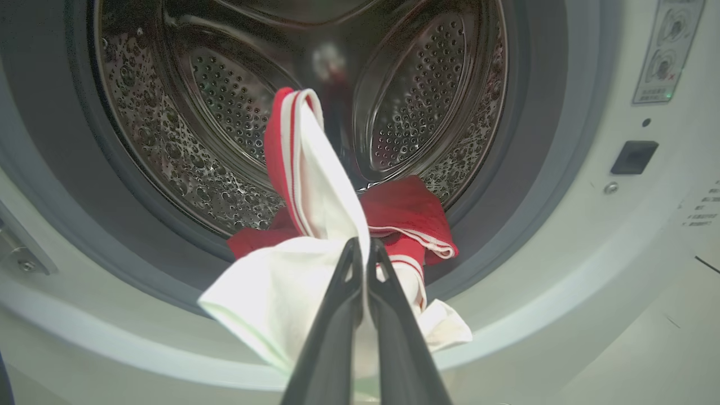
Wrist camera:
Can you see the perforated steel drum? yes
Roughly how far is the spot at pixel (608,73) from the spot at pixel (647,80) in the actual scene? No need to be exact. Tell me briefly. Just about 1 in.
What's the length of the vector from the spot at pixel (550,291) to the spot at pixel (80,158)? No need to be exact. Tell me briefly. The distance is about 14 in.
